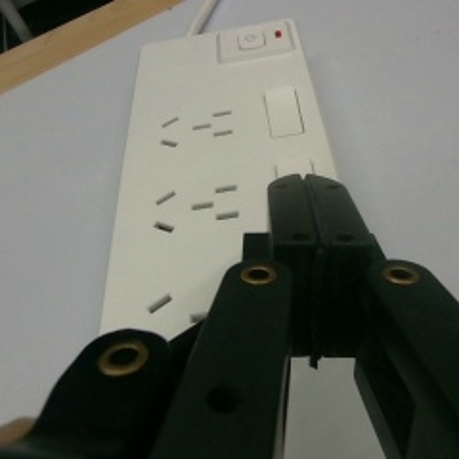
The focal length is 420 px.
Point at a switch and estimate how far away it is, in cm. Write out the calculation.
Position in the image: (285, 125)
Edges: (269, 114), (299, 109)
Span in the image = √((299 − 269)² + (114 − 109)²) = 30 px
True span ≈ 1.3 cm
Depth = focal length × true span / span in the image = 420 × 1.3 / 30 = 18.2 cm
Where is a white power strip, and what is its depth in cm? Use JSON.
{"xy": [226, 129], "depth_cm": 18.0}
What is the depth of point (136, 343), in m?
0.064
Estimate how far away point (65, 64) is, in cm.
27.9
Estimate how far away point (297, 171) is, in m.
0.160
